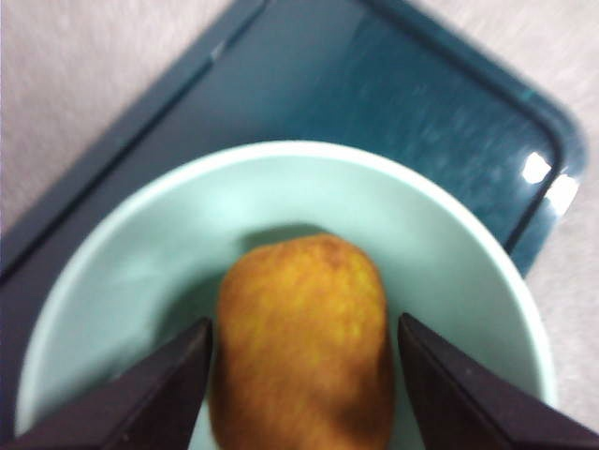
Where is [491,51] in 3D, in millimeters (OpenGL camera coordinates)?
(88, 83, -203)

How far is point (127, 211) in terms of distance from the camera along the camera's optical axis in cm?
10.7

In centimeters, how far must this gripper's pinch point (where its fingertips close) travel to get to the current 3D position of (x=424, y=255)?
4.1

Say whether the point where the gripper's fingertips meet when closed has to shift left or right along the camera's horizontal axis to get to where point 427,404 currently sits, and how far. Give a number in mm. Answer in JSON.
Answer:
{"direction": "right", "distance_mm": 27}

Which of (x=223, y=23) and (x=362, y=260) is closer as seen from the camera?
(x=362, y=260)

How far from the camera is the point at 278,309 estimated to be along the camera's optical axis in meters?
0.107

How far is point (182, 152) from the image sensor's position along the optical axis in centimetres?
17.3

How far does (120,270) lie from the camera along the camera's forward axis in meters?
0.115

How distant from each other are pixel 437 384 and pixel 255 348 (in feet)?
0.141

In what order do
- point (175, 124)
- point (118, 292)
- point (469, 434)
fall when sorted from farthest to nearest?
1. point (175, 124)
2. point (118, 292)
3. point (469, 434)

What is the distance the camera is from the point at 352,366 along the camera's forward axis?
0.345 ft

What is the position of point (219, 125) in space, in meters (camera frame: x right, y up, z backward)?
(-0.036, 0.042, -0.178)

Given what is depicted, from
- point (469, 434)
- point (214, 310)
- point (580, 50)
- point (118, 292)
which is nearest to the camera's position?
point (469, 434)

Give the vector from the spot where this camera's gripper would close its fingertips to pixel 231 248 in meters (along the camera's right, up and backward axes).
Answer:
(-0.027, 0.021, -0.026)

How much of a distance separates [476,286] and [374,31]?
13.3 centimetres

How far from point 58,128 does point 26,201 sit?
3.2 centimetres

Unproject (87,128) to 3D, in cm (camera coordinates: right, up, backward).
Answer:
(-8.9, 3.9, -17.3)

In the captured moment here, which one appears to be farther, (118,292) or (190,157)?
(190,157)

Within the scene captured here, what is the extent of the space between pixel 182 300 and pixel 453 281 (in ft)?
0.291

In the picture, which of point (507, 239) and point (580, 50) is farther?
point (580, 50)

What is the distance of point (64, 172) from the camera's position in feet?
0.550

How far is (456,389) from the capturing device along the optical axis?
3.30 inches

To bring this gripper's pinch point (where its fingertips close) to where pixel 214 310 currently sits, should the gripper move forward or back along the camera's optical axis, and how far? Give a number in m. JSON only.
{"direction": "forward", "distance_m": 0.031}

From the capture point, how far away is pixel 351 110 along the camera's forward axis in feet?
0.611

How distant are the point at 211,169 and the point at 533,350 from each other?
93 millimetres

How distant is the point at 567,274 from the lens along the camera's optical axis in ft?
0.589

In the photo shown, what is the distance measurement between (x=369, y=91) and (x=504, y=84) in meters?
0.062
